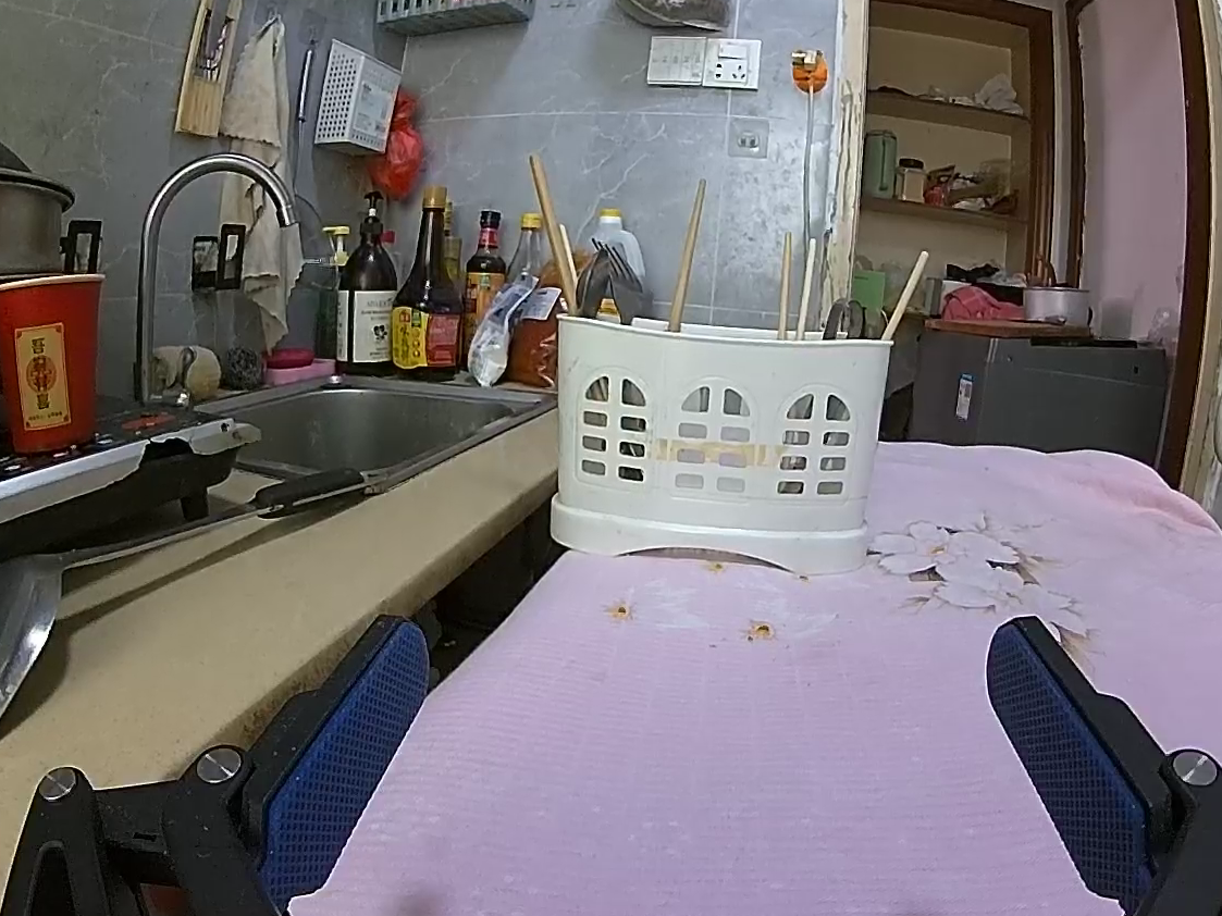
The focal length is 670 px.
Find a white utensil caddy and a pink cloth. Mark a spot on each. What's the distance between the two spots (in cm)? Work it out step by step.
White utensil caddy: at (720, 448), depth ≈ 34.0 cm
Pink cloth: at (753, 840), depth ≈ 15.5 cm
Offset in the image plane ≈ 10.1 cm
Depth offset = 34.0 - 15.5 = 18.5 cm
Total distance = √(offset in the image plane² + depth offset²) = √(10.1² + 18.5²) = 21.1 cm
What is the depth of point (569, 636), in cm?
26.1
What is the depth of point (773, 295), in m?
0.959
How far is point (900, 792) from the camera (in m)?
0.174
